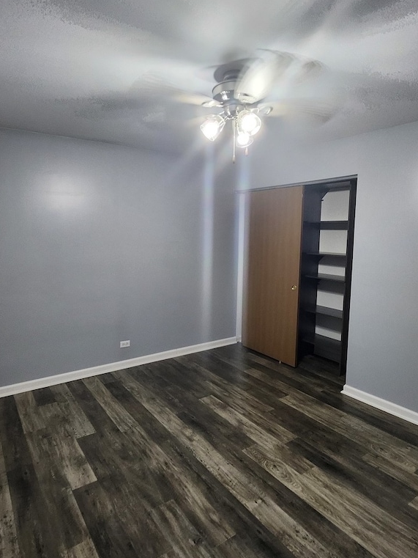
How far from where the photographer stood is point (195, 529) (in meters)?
1.89

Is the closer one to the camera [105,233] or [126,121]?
[126,121]

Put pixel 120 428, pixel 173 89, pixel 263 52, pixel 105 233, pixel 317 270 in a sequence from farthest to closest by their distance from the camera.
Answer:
pixel 317 270 → pixel 105 233 → pixel 120 428 → pixel 173 89 → pixel 263 52

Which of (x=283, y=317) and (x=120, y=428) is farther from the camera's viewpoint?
(x=283, y=317)

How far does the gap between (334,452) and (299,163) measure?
2.82 m

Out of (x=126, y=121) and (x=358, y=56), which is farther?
(x=126, y=121)

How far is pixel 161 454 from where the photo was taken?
251cm

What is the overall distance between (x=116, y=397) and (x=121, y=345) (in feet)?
2.48

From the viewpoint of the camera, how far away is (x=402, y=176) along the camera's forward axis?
2.91 metres

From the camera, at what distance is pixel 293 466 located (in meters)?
2.40

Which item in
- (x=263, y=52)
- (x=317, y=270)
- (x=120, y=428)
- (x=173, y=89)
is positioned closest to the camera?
(x=263, y=52)

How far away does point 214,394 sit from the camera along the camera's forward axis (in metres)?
3.43

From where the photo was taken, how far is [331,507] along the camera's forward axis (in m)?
2.06

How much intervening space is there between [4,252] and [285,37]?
2.95 metres

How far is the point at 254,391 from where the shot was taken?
3497 millimetres

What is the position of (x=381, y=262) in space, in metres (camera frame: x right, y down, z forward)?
(1.58, -0.15, 3.13)

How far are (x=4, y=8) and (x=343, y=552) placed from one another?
9.73 feet

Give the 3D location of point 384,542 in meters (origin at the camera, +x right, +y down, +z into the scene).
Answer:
(0.93, 1.38, 1.84)

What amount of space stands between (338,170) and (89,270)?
2785 millimetres

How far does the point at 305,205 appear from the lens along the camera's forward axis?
3906 millimetres

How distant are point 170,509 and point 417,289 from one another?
251cm

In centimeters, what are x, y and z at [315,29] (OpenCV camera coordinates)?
(47, -110, 148)

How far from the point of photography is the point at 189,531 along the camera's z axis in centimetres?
187
